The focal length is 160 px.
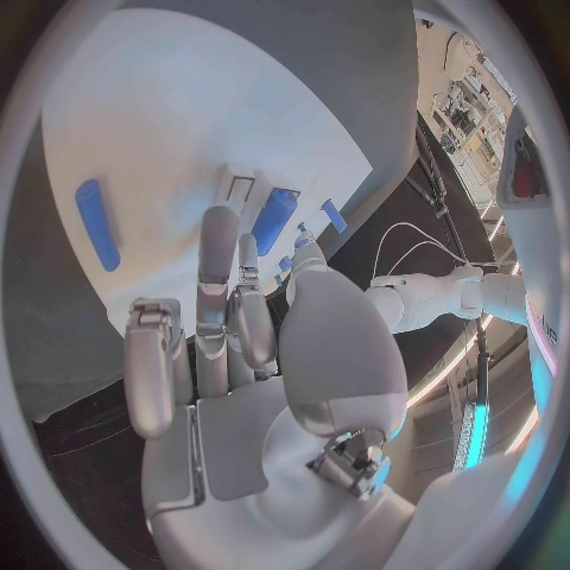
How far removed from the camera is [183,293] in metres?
0.18

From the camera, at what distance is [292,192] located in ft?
0.44

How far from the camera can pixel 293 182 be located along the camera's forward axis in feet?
0.50

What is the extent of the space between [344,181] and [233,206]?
0.605 feet

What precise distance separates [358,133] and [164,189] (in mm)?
200

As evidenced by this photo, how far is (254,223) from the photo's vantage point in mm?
144

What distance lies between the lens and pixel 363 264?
67.3 centimetres

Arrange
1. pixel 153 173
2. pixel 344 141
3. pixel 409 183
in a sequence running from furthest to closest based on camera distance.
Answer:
pixel 409 183 → pixel 344 141 → pixel 153 173

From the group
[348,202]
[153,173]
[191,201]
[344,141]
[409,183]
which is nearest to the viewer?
[153,173]

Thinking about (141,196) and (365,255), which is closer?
(141,196)

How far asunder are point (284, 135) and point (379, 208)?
0.65 m

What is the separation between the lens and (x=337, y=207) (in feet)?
0.92

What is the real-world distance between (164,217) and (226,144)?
2.32 inches

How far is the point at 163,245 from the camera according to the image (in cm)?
10.8

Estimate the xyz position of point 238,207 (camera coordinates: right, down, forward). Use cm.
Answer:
(-3.2, -4.9, 11.9)

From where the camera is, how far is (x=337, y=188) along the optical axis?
0.22 metres

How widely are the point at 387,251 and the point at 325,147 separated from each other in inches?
24.42

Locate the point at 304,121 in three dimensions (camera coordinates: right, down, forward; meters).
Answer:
(0.020, -0.103, 0.101)

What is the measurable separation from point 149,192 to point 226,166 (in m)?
0.05

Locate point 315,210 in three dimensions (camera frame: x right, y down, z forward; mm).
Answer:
(56, -90, 232)

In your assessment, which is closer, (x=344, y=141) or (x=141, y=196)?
(x=141, y=196)

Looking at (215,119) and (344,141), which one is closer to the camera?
(215,119)

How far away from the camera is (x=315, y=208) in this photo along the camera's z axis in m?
0.23
